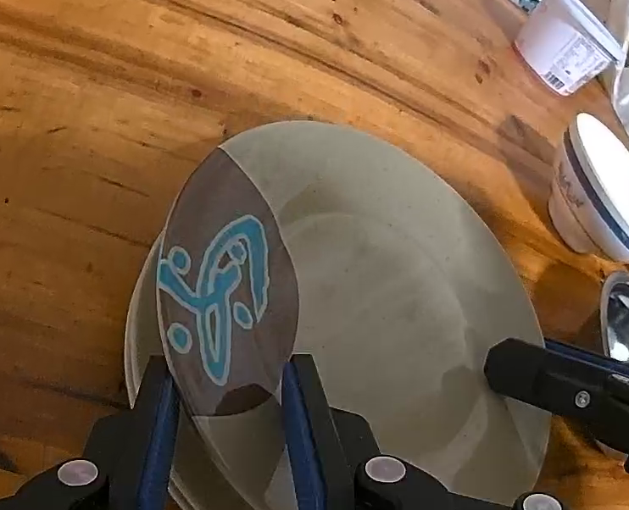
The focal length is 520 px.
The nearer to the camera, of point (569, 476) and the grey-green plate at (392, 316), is the grey-green plate at (392, 316).
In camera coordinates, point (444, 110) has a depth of 34.3 cm.
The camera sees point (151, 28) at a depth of 23.6 cm.
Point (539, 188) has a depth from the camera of 36.5 cm.
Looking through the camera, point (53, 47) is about 19.9 cm away.
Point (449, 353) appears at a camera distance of 17.6 cm.
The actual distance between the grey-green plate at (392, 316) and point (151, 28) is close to 18.4 cm.
